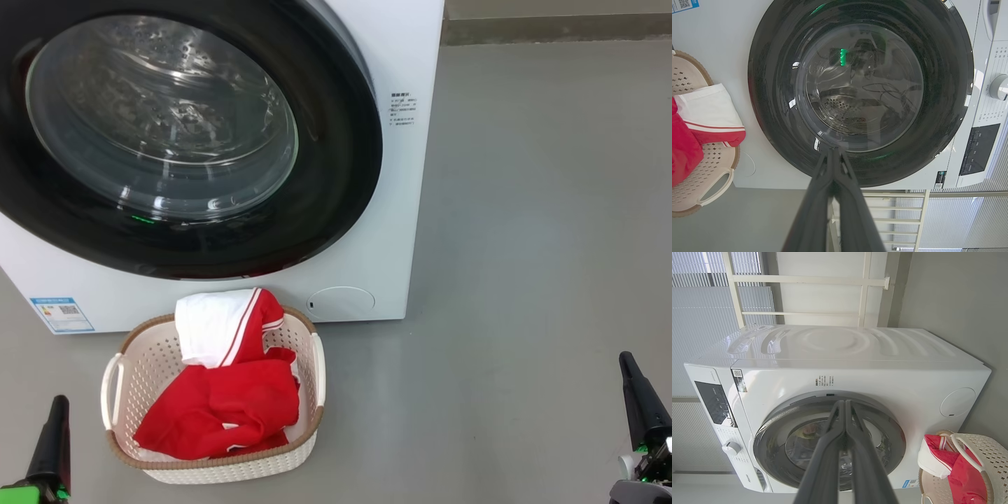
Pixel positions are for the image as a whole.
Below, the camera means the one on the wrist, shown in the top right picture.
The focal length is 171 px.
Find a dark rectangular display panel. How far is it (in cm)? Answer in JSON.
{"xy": [979, 148], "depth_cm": 39.4}
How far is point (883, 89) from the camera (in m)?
0.39
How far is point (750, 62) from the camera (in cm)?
35.1
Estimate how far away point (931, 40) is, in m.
0.30
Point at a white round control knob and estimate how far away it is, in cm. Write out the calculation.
Position in the image: (1003, 87)
Edges: (1000, 99), (1006, 74)
Span in pixels = √((1006 − 1000)² + (99 − 74)²) = 26 px
Real span ≈ 4.8 cm
Distance = focal length × real span / span in pixels = 171 × 4.8 / 26 = 31.6 cm
